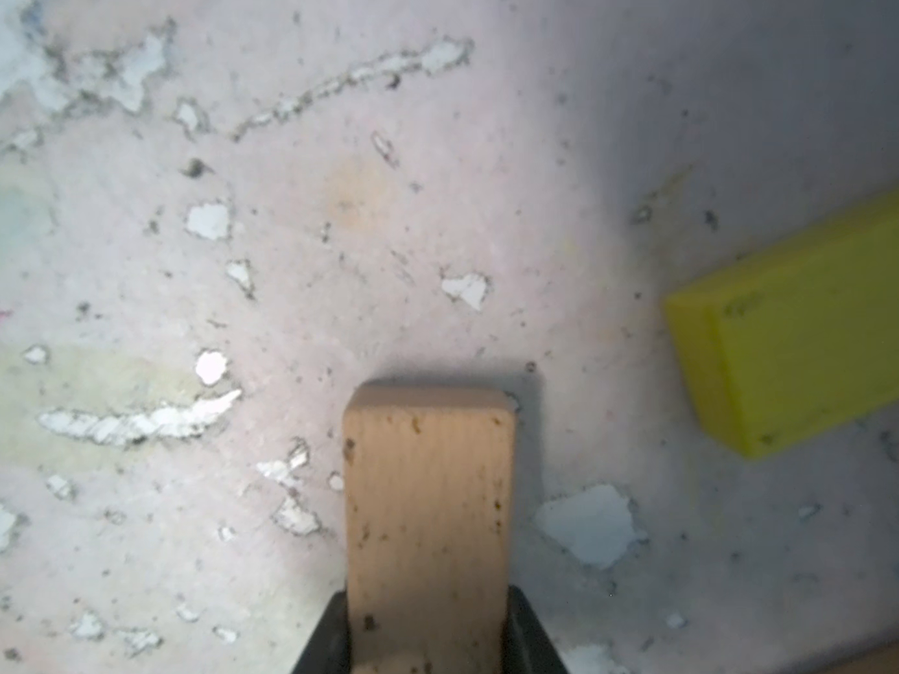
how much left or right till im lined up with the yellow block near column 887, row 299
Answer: right by 3 inches
